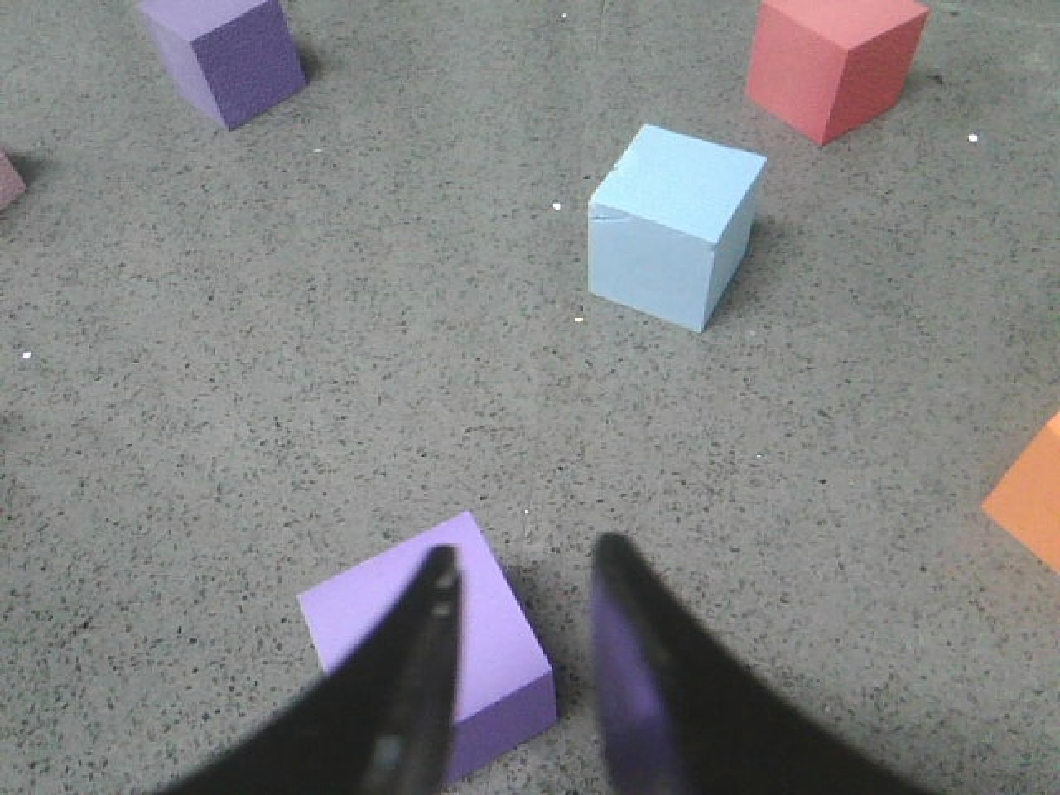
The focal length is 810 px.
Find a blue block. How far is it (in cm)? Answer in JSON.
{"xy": [671, 214], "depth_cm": 35.0}
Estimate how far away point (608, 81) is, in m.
0.505
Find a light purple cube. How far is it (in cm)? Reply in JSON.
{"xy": [229, 57], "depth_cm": 47.1}
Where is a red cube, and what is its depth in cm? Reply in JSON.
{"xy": [830, 58], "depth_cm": 42.3}
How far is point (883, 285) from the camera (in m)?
0.397
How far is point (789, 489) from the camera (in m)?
0.337
